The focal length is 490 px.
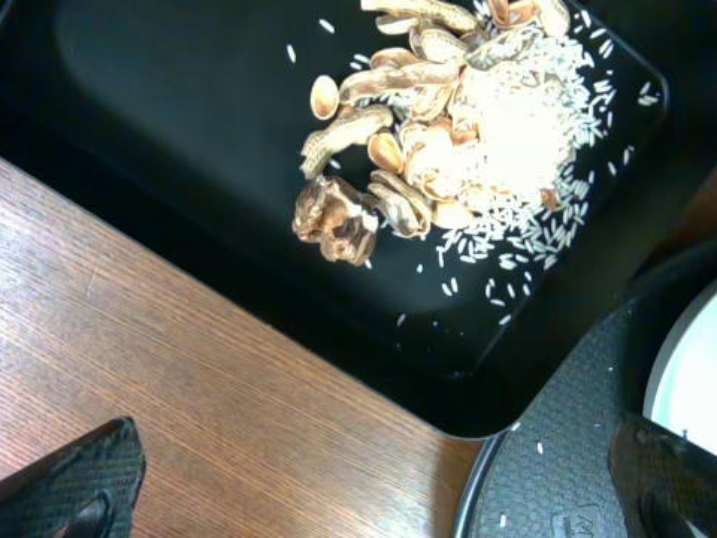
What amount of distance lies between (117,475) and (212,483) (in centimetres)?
17.0

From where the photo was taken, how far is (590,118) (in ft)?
0.68

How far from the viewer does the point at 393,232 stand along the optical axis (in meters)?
0.22

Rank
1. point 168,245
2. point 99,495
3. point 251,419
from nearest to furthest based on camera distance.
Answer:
point 99,495, point 168,245, point 251,419

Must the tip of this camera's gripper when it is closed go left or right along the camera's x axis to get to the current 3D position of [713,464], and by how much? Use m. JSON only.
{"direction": "right", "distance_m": 0.049}

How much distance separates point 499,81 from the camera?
0.20 m

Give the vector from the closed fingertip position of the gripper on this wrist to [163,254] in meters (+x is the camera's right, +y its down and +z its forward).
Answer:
(-0.075, -0.039, 0.086)

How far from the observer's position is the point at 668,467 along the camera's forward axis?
7.5cm

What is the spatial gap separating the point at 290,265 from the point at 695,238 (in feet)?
0.62

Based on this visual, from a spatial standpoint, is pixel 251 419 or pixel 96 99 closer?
pixel 96 99

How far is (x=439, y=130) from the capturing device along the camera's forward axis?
19.9 cm

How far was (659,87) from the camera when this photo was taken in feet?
0.67

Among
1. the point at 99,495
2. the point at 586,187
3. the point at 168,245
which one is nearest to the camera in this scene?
the point at 99,495

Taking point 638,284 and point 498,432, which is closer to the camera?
point 498,432

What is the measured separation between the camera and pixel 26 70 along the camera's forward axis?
0.20 metres

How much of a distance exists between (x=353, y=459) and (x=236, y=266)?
0.367 feet

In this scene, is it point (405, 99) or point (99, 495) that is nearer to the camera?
point (99, 495)

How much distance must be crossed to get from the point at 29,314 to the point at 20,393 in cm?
3.9

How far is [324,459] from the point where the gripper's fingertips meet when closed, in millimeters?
158

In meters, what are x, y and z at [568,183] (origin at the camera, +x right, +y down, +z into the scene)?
(0.094, -0.039, 0.213)

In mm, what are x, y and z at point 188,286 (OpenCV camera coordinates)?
(-76, 8, 223)

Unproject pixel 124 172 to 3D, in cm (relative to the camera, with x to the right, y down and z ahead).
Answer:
(-9.9, -4.1, 21.0)

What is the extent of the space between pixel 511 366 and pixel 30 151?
0.700 feet

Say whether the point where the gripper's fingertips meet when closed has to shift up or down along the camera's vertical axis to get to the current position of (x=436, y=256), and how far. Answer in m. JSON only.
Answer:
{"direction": "up", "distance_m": 0.040}

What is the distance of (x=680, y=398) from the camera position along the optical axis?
231mm

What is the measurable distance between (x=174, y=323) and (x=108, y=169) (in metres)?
0.07

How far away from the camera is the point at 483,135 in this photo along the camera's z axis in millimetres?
200
